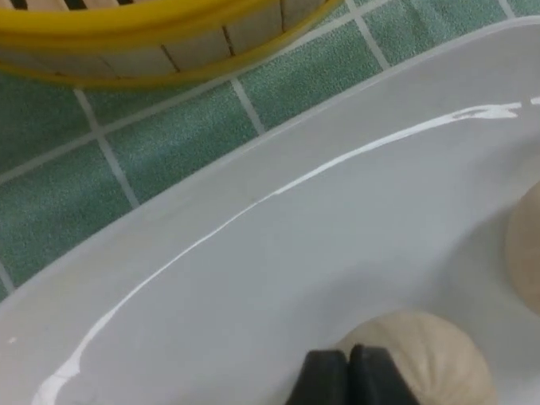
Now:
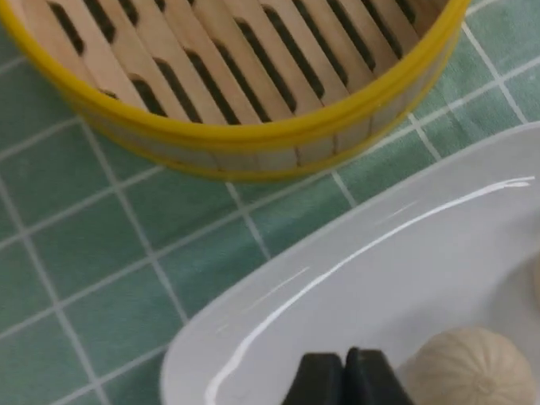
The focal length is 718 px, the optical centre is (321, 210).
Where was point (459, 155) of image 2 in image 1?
[415, 62]
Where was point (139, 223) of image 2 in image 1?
out of view
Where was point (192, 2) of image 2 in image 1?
out of view
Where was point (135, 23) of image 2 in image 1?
out of view
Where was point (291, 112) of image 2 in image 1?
out of view
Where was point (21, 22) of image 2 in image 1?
out of view
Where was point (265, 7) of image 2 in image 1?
out of view
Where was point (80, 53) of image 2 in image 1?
out of view
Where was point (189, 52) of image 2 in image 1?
out of view
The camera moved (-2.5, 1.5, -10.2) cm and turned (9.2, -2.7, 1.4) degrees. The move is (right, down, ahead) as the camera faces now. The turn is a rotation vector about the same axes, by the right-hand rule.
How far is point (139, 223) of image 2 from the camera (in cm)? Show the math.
Match in image 1: out of view, so can't triangulate
Estimated depth ≈ 34.2 cm
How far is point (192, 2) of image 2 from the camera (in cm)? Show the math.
Match in image 1: out of view, so can't triangulate
Estimated depth ≈ 33.7 cm
